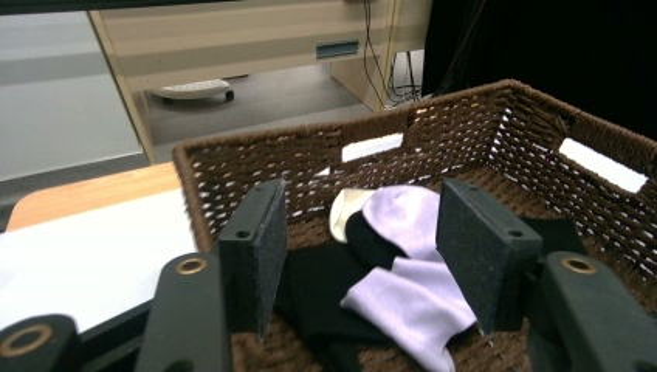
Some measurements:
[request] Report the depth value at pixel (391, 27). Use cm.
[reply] 160.7 cm, roughly.
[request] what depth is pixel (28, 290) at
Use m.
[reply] I'd estimate 0.310 m.
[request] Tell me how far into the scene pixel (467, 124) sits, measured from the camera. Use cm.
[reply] That's 40.1 cm.
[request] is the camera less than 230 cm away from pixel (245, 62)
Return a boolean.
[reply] true
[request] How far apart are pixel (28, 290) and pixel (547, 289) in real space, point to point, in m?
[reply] They're about 0.412 m apart.
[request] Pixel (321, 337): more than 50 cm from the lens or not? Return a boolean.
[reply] false
